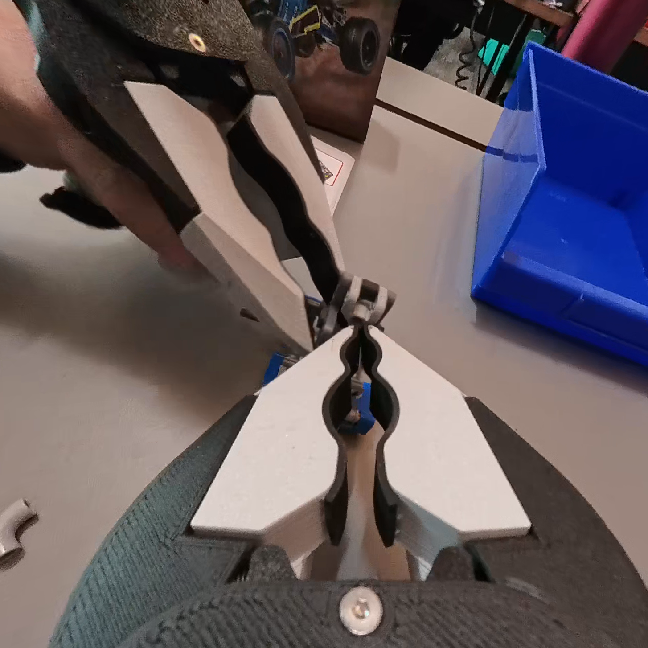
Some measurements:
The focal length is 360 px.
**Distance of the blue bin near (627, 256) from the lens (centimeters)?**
Roughly 35.4 cm from the viewpoint.

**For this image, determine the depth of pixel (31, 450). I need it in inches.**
Approximately 6.3 in.

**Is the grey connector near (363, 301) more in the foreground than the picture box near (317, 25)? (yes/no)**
Yes.

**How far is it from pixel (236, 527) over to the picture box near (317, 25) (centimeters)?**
Estimated: 38.4 cm.

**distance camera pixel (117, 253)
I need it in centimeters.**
Depth: 23.8 cm.

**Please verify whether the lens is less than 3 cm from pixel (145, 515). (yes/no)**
No.

